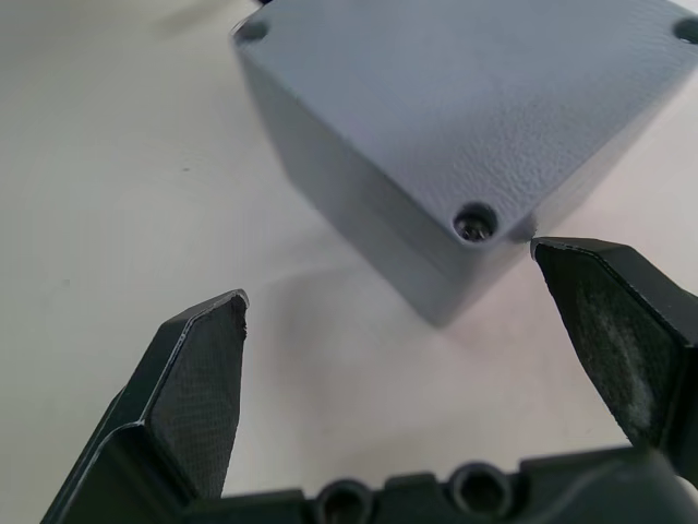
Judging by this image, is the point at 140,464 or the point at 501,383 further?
the point at 501,383

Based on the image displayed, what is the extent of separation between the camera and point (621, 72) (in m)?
0.09

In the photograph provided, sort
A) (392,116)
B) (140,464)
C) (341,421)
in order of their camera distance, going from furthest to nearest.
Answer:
(341,421), (392,116), (140,464)

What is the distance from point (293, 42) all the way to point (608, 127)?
0.07 metres

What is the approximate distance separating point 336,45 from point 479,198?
4.6cm

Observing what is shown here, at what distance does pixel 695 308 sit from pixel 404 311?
0.08 m

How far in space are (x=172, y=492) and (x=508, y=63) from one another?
0.325ft

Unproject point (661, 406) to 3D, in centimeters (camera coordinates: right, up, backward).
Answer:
(4.7, -2.2, -6.3)

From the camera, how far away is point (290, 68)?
9.0 cm

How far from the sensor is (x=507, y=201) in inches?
3.00

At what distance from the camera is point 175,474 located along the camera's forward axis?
63 millimetres

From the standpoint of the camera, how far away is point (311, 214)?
5.74 inches

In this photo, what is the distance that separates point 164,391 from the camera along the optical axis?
0.06m

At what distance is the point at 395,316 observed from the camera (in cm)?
13.0

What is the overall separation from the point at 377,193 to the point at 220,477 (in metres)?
0.06

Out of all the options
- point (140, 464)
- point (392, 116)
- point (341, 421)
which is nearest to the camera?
point (140, 464)

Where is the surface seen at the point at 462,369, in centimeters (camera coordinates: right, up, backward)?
(3.2, -3.2, -12.1)

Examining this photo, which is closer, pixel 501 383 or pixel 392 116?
pixel 392 116

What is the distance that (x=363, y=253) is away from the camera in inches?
5.37

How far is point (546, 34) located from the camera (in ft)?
0.30

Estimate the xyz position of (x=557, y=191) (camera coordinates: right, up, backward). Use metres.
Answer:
(0.040, 0.013, -0.081)

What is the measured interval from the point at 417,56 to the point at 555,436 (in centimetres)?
9.9
